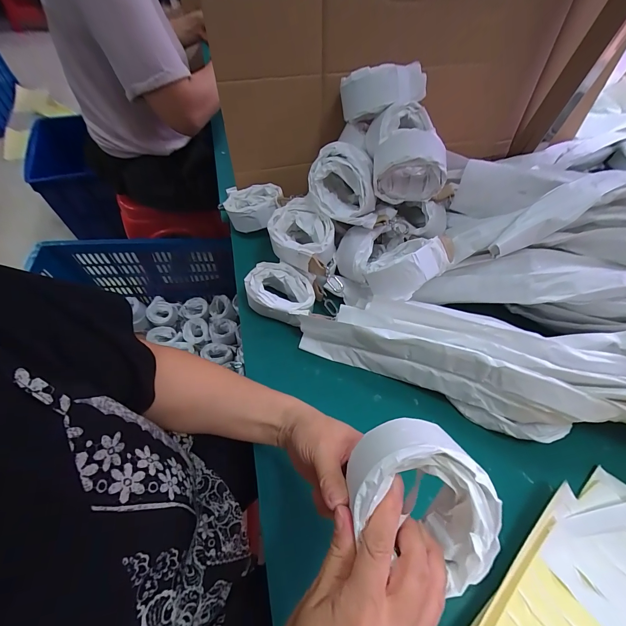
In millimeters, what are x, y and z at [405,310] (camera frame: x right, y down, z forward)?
(119, -3, 403)

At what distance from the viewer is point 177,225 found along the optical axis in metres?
1.001

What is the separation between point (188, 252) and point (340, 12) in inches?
30.54

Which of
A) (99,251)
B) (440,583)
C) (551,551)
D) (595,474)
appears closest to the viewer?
(440,583)

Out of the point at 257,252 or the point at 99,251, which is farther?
the point at 99,251

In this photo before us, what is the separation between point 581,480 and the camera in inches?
15.44

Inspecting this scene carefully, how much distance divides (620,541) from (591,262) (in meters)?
0.341

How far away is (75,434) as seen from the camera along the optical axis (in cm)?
18.9

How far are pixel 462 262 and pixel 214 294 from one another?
97.0 centimetres

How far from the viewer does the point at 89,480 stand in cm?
19.4

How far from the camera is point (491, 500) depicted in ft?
0.653

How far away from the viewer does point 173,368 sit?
0.347 m

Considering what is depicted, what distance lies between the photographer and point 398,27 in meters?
0.482

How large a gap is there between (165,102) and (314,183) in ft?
1.324

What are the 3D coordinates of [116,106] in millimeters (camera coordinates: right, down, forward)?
(-447, -469, 711)

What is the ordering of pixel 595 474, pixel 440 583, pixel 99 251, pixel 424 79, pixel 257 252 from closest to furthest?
pixel 440 583, pixel 595 474, pixel 424 79, pixel 257 252, pixel 99 251

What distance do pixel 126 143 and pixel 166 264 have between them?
39.0cm

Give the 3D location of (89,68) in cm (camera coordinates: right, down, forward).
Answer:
(-49.3, -53.9, 69.0)

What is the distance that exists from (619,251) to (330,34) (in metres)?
0.489

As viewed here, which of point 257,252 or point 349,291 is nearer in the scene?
point 349,291

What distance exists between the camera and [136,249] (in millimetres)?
1009

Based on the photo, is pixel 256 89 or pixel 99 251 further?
pixel 99 251

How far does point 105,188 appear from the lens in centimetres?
119.7
